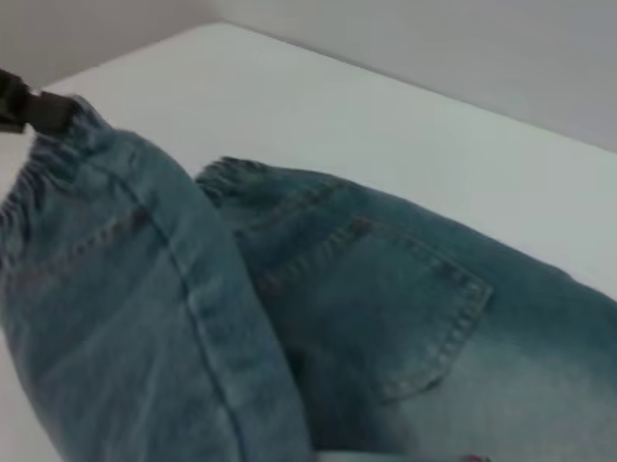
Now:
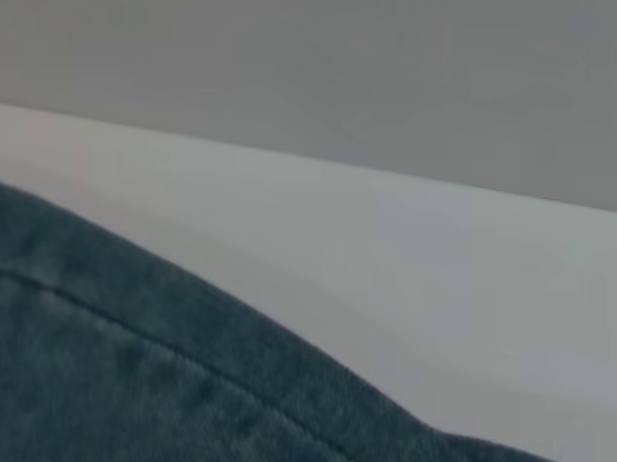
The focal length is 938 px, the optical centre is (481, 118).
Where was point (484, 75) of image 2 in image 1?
out of view
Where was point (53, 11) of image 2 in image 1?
[534, 47]
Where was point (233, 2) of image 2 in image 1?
out of view
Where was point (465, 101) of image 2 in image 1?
out of view
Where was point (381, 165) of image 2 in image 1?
out of view
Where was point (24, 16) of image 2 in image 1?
[511, 47]
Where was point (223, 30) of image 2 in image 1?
out of view
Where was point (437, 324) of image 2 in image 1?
out of view
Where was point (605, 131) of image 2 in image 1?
out of view
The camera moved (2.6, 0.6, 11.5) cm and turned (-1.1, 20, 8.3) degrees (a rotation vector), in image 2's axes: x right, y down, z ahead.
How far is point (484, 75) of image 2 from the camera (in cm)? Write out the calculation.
Same point in image 1: out of view, so can't triangulate
Estimated depth ≈ 36.8 cm
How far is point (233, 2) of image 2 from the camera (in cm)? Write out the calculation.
Same point in image 1: out of view, so can't triangulate
Estimated depth ≈ 40.2 cm
